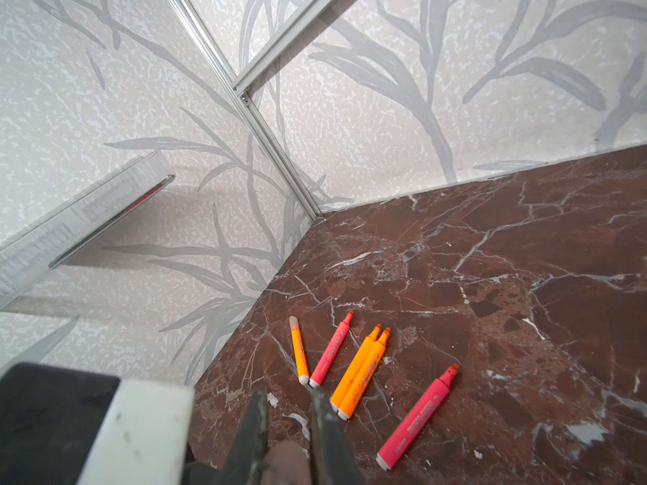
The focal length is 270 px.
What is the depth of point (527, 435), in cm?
22.6
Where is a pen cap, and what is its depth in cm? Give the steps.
Pixel: (285, 462)
Edge pixels: (263, 462), (309, 462)
Size in the image = 309 − 263 = 46 px
True size ≈ 1.1 cm
Distance from the camera = focal length × true size ÷ size in the image = 270 × 1.1 ÷ 46 = 6.5 cm
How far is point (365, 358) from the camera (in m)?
0.35
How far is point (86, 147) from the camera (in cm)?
53.0
